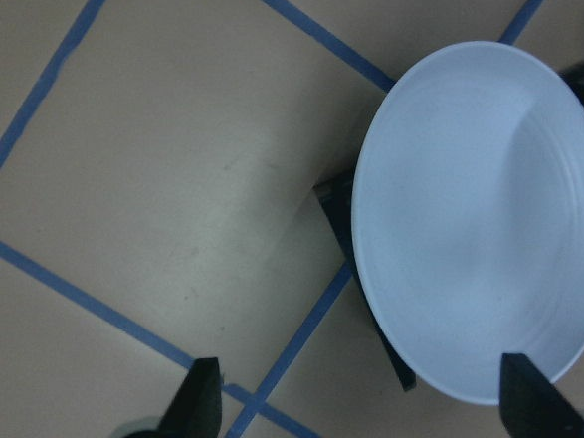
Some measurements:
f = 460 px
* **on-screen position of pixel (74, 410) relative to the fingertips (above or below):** Below.
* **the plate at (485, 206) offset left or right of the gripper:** 95 millimetres right.
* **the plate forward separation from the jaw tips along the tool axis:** 145 millimetres.
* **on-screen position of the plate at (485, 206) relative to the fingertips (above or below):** Above.
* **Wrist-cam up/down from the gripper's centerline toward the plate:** Up.
